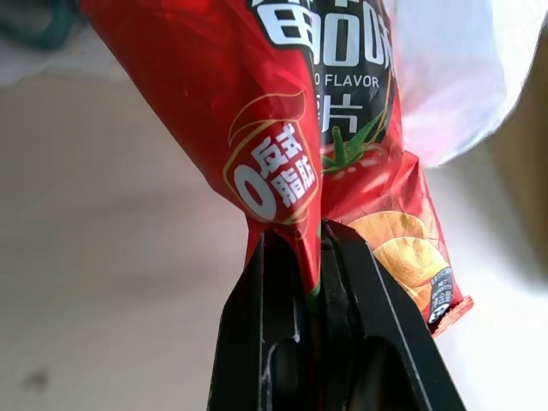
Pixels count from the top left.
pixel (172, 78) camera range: 62 millimeters.
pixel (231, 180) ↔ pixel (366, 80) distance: 60 millimeters.
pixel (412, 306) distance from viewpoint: 62 millimeters.
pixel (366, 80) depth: 100 millimeters.
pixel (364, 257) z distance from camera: 69 millimeters.
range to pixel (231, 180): 65 millimeters.
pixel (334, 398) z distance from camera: 63 millimeters.
